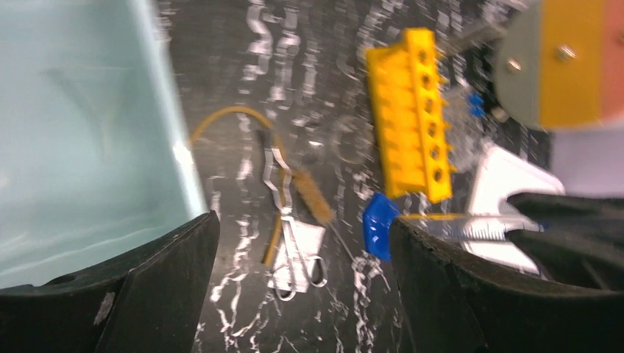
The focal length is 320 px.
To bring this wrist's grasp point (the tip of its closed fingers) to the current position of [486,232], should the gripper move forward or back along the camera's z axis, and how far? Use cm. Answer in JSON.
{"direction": "forward", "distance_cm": 5.1}

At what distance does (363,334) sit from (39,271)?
43.9cm

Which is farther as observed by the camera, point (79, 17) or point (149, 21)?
point (79, 17)

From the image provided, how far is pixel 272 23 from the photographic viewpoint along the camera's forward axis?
1.359 ft

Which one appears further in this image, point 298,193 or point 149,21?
point 298,193

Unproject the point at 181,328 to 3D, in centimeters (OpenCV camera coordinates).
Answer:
(-4.2, 5.0, 10.7)

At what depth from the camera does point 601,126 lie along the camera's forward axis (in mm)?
483

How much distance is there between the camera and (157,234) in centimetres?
35.5

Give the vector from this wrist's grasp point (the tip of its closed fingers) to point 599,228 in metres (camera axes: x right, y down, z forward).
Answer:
(0.167, 0.010, 0.028)

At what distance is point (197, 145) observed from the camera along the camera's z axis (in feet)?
1.248

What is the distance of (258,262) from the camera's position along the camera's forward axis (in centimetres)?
42.3

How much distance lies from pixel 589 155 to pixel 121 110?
88.5cm

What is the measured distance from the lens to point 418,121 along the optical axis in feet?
1.384

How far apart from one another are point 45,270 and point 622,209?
1.526ft

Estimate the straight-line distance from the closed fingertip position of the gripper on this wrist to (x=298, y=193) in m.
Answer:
0.290

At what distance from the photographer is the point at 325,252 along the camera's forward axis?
0.468 m

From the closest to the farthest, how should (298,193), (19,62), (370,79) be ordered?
(19,62) < (298,193) < (370,79)

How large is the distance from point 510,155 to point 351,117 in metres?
0.380

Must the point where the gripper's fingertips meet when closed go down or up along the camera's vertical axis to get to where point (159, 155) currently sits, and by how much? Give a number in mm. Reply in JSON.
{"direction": "up", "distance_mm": 45}

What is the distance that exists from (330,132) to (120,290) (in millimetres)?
409

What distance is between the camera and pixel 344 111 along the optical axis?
0.470 metres

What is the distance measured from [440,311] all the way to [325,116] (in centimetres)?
38.8

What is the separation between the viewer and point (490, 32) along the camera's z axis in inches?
23.73

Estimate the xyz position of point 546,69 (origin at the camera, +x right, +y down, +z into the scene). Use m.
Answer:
(0.389, -0.179, 0.509)

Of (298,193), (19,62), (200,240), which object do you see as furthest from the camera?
(298,193)

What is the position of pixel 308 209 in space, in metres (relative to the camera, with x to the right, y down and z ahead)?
(0.003, 0.043, 0.450)

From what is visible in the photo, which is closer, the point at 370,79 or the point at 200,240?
the point at 200,240
